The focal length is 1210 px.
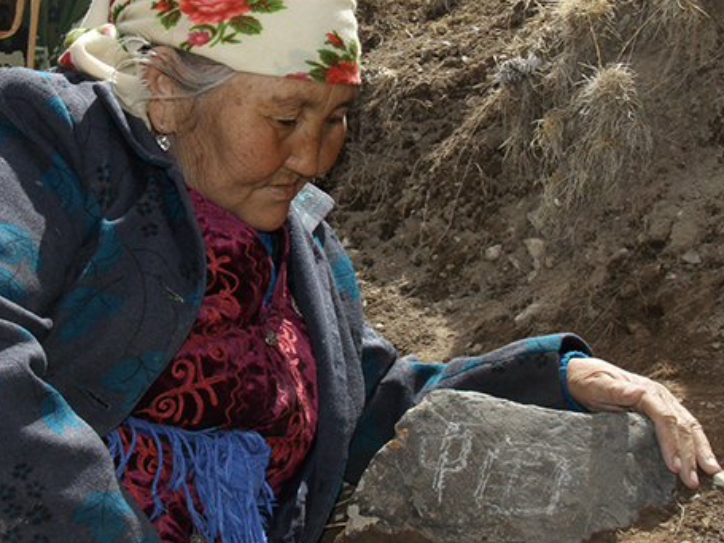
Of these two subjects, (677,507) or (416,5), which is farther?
(416,5)

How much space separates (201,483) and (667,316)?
155 centimetres

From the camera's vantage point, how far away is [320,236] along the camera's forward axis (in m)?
2.55

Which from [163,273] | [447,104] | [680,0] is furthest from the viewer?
[447,104]

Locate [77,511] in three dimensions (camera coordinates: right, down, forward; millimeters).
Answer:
(-396, 333, 1679)

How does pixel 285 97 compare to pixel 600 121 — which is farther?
pixel 600 121

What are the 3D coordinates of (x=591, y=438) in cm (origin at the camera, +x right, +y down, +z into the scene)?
(47, 35, 263)

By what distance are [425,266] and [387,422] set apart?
1.32 m

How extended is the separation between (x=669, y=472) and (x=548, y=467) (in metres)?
0.27

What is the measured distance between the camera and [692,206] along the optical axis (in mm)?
3351

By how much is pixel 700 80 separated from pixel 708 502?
138 cm

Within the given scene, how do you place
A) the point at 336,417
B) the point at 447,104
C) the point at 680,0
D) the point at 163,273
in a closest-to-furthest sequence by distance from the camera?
the point at 163,273
the point at 336,417
the point at 680,0
the point at 447,104

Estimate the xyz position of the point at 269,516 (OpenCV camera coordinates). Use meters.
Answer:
(-0.18, 0.47, 2.38)

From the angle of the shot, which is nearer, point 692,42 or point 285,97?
point 285,97

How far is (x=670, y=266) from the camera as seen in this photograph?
3.28 meters

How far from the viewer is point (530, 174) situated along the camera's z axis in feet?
12.6

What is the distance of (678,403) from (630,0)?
1.54 meters

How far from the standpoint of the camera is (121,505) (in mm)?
1723

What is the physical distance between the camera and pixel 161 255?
6.51 feet

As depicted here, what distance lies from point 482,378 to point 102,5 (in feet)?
3.71

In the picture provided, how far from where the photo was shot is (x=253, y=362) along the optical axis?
7.11ft

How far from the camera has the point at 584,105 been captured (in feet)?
11.9

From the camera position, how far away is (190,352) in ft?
6.82
